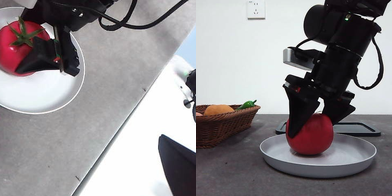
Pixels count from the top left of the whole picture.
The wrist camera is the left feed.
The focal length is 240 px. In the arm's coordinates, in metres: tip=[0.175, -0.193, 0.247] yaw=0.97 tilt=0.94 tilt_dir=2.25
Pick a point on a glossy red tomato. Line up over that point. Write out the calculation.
Glossy red tomato: pixel (9, 51)
Spot straight below the gripper: (12, 194)
Error right in the picture ≈ -0.035 m
Error up in the picture ≈ 0.169 m
Picture right, in the arm's axes = (cos(yaw), sin(yaw)) = (cos(0.97), sin(0.97)) = (0.565, 0.825)
Picture up, in the arm's axes = (-sin(yaw), cos(yaw)) = (-0.825, 0.565)
Move = error right · picture right + error up · picture up = -0.035 · (0.565, 0.825) + 0.169 · (-0.825, 0.565) = (-0.159, 0.067) m
New position = tip + move = (0.175, -0.193) + (-0.159, 0.067) = (0.016, -0.126) m
Distance to move = √((-0.159)² + 0.067²) = 0.173 m
Lined up before the move (within 0.02 m)? 0.173 ≥ 0.02, so no
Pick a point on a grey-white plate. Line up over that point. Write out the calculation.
Grey-white plate: pixel (23, 97)
Spot straight below the gripper: (12, 194)
Error right in the picture ≈ -0.002 m
Error up in the picture ≈ 0.130 m
Picture right, in the arm's axes = (cos(yaw), sin(yaw)) = (cos(0.97), sin(0.97)) = (0.565, 0.825)
Picture up, in the arm's axes = (-sin(yaw), cos(yaw)) = (-0.825, 0.565)
Move = error right · picture right + error up · picture up = -0.002 · (0.565, 0.825) + 0.130 · (-0.825, 0.565) = (-0.108, 0.072) m
New position = tip + move = (0.175, -0.193) + (-0.108, 0.072) = (0.067, -0.121) m
Distance to move = √((-0.108)² + 0.072²) = 0.130 m
Lined up before the move (within 0.02 m)? 0.130 ≥ 0.02, so no
